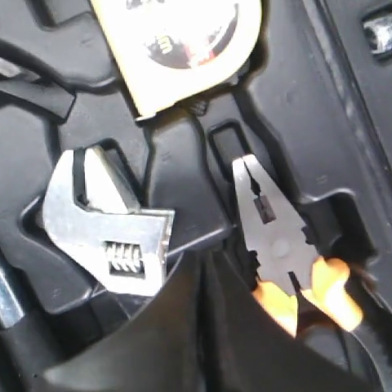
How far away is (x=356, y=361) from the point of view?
18.8cm

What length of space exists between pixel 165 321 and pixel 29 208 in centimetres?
10.3

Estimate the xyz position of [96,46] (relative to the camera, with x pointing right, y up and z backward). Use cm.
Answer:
(-3.8, 5.7, -15.0)

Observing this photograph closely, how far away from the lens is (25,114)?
0.501 feet

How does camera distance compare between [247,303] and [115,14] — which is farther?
[115,14]

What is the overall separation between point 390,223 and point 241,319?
0.115 metres

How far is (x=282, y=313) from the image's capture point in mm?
177

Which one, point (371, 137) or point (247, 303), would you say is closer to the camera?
point (247, 303)

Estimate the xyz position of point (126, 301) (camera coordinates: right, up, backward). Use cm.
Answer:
(-2.9, -4.3, -16.7)

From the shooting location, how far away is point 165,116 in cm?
15.9

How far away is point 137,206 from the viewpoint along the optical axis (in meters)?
0.159

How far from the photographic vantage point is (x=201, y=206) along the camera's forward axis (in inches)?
6.36

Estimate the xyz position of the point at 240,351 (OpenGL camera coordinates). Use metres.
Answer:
(0.007, -0.025, -0.067)

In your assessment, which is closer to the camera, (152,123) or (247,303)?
(247,303)

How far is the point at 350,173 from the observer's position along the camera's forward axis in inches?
6.48

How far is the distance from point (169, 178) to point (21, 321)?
85 millimetres

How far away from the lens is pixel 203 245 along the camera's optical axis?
0.165m

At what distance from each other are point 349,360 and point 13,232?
15.6cm

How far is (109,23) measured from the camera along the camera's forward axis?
0.145 metres

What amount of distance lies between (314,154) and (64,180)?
10.0 centimetres

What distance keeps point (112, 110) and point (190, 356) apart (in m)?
0.114
